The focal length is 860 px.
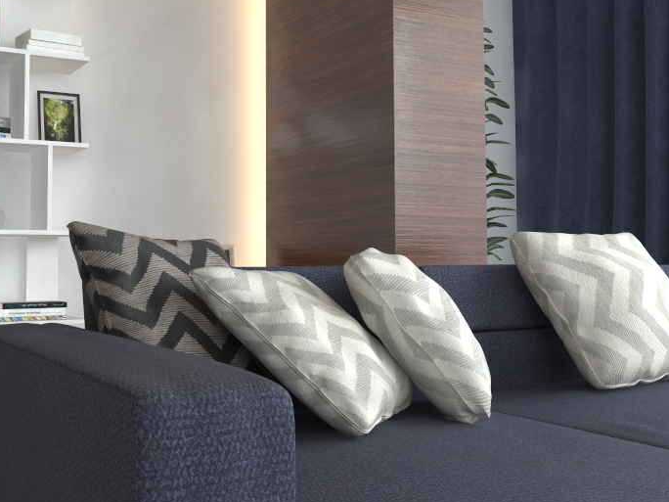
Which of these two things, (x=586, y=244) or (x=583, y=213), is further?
(x=583, y=213)

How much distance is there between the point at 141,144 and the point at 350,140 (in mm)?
1045

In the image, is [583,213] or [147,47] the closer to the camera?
[147,47]

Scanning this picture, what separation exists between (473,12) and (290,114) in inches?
37.4

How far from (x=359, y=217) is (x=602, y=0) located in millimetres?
2014

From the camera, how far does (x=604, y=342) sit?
204cm

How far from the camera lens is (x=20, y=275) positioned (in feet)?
11.9

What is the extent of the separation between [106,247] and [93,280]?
0.06 metres

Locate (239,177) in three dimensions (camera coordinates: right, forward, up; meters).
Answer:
(-0.47, 4.20, 0.36)

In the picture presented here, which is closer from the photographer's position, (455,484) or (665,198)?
(455,484)

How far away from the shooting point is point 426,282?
68.2 inches

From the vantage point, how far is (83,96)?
3787 mm

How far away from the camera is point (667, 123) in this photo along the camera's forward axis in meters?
4.17

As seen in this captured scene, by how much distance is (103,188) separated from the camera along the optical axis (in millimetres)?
3834

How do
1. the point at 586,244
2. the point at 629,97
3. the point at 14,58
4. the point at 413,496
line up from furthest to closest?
1. the point at 629,97
2. the point at 14,58
3. the point at 586,244
4. the point at 413,496

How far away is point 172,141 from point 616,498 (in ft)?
10.4

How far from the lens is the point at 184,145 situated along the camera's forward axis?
4045 millimetres

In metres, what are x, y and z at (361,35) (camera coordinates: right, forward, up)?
(0.11, 3.44, 0.86)

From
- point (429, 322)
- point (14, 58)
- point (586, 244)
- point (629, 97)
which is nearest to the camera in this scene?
point (429, 322)

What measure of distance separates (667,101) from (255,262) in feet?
6.98

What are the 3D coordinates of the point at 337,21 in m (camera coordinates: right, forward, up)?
(0.01, 3.59, 0.96)

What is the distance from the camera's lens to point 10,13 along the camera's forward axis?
359 cm

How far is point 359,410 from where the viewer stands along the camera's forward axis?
56.7 inches
